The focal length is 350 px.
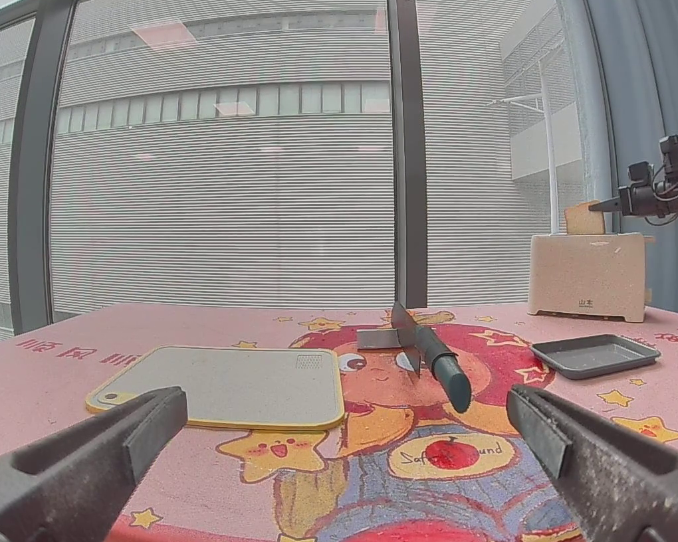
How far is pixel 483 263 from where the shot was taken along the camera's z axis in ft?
3.594

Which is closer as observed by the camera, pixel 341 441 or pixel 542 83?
pixel 341 441

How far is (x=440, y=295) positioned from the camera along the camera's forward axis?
43.32 inches

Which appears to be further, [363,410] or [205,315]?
[205,315]

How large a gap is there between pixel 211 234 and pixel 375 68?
32.02 inches

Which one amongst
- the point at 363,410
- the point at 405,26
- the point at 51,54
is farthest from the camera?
the point at 51,54

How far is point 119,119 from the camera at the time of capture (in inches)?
42.95

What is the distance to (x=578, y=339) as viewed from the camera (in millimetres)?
425

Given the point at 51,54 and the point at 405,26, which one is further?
the point at 51,54

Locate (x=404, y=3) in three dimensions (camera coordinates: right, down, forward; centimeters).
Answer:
(21.5, -84.6, 88.7)

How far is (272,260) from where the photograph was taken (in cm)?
114.7

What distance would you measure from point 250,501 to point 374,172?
1.038 meters

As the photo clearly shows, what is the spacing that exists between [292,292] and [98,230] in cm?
79.8

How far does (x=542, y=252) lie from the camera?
60.0 cm

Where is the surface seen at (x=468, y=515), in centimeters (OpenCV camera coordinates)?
(7.5, 14.7, 17.6)

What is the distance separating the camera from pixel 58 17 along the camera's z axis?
948 mm

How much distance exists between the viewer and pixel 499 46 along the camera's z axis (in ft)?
3.314

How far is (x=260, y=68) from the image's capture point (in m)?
1.063

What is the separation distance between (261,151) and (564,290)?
3.184 feet

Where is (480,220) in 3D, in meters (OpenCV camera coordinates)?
(0.466, -0.159, 1.078)

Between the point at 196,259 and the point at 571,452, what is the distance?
121.8 centimetres

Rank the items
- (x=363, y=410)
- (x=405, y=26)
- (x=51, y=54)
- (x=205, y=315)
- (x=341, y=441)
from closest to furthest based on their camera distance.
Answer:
(x=341, y=441)
(x=363, y=410)
(x=205, y=315)
(x=405, y=26)
(x=51, y=54)

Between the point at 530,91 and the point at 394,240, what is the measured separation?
73.4 cm
